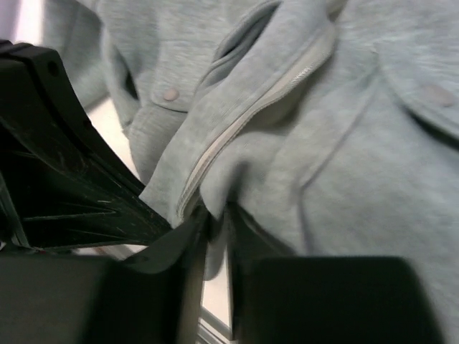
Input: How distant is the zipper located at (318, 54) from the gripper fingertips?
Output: Approximately 9.0 centimetres
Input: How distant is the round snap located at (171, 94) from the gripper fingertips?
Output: Approximately 19.6 centimetres
